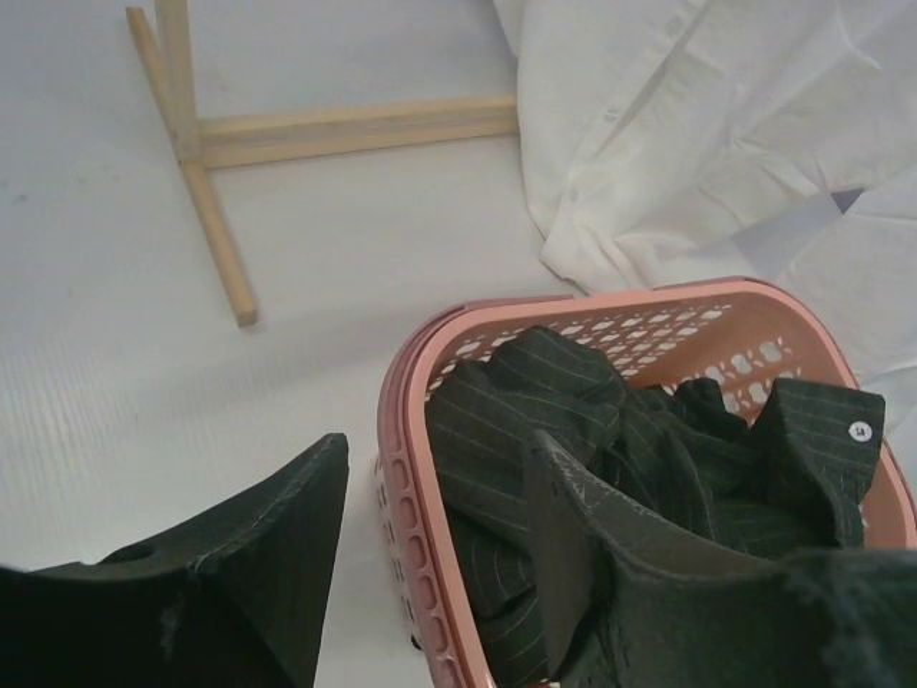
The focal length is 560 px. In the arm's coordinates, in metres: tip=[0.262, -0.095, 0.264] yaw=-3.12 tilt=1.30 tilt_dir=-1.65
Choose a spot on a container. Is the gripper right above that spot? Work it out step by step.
Container: at (740, 333)
Where the gripper would land: (317, 543)
Error right in the image ≈ 0.248 m
Error up in the image ≈ 0.130 m
Image right, in the arm's axes = (cos(yaw), sin(yaw)) = (cos(-3.12), sin(-3.12)) = (-1.000, -0.022)
Image up, in the arm's axes = (-sin(yaw), cos(yaw)) = (0.022, -1.000)
Move = error right × image right + error up × image up = 0.248 × (-1.000, -0.022) + 0.130 × (0.022, -1.000) = (-0.245, -0.135) m
Target = tip + move = (0.262, -0.095) + (-0.245, -0.135) = (0.017, -0.230) m
Length of the move = √((-0.245)² + (-0.135)²) = 0.280 m
Lined up (within 0.02 m)? 0.280 ≥ 0.02, so no
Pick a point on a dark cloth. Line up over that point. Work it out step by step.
Dark cloth: at (771, 488)
Where the gripper would land: (317, 543)
Error right in the image ≈ 0.243 m
Error up in the image ≈ 0.026 m
Image right, in the arm's axes = (cos(yaw), sin(yaw)) = (cos(-3.12), sin(-3.12)) = (-1.000, -0.022)
Image up, in the arm's axes = (-sin(yaw), cos(yaw)) = (0.022, -1.000)
Move = error right × image right + error up × image up = 0.243 × (-1.000, -0.022) + 0.026 × (0.022, -1.000) = (-0.242, -0.031) m
Target = tip + move = (0.262, -0.095) + (-0.242, -0.031) = (0.020, -0.126) m
Length of the move = √((-0.242)² + (-0.031)²) = 0.244 m
Lined up already (within 0.02 m)? 0.244 ≥ 0.02, so no
